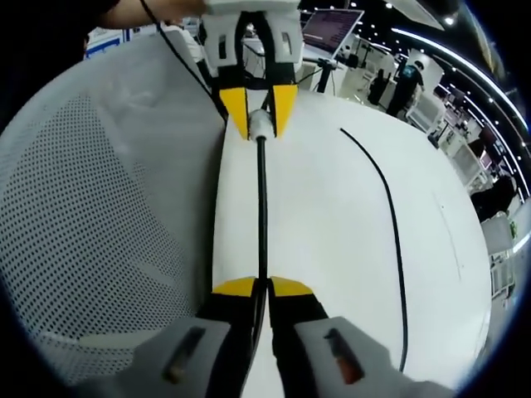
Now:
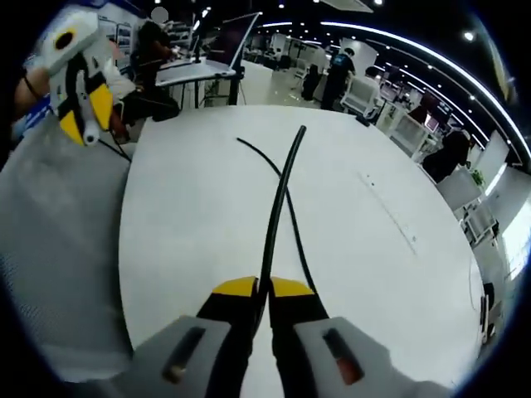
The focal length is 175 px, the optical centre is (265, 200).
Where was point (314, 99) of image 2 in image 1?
[379, 105]
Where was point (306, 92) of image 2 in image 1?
[372, 96]
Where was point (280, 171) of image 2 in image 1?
[381, 173]
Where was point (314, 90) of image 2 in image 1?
[380, 96]
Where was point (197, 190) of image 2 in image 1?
[311, 171]
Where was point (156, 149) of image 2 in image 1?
hidden
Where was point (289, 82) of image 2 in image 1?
[355, 82]
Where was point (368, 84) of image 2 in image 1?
[435, 104]
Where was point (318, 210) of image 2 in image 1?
[409, 219]
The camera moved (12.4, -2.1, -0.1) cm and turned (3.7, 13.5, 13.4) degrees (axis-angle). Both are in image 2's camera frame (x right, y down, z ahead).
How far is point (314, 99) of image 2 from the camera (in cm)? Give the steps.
Match in image 1: (379, 105)
Lens distortion: too large to triangulate
Depth ≈ 363.6 cm
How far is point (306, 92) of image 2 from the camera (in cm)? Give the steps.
Match in image 1: (372, 96)
Lens distortion: too large to triangulate
Depth ≈ 352.5 cm
